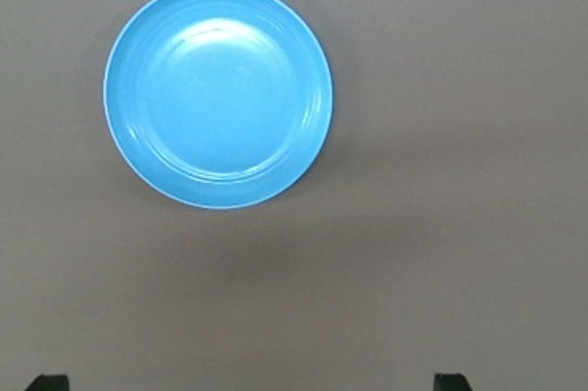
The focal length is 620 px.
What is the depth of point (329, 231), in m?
0.582
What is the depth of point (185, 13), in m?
0.528
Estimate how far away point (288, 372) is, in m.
0.612
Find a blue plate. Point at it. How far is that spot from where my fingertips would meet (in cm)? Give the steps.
Where the fingertips would meet: pixel (253, 387), depth ≈ 16.4 cm
Blue plate: pixel (218, 91), depth ≈ 54.6 cm
Ahead = object depth - fingertip depth = 54.6 - 16.4 = 38.2 cm
Right of the fingertips ≈ -5.5 cm
Down from the fingertips ≈ -11.8 cm
Straight-line distance = √(ahead² + right² + down²) = √(38.2² + (-5.5)² + (-11.8)²) = 40.4 cm
